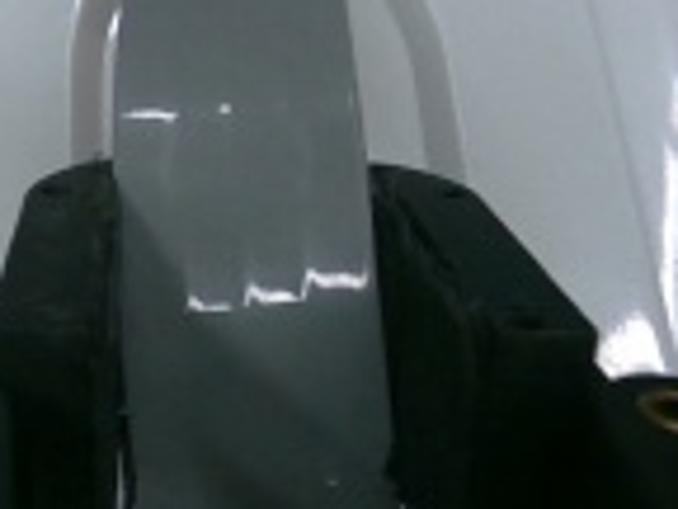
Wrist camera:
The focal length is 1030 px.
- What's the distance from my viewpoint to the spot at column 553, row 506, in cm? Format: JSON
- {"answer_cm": 8.2}
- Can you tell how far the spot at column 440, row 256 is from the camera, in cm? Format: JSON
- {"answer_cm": 8.9}
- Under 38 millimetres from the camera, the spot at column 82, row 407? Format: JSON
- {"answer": false}
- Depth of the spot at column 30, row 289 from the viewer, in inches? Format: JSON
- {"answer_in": 3.0}
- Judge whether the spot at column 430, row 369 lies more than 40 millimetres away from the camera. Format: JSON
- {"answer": true}
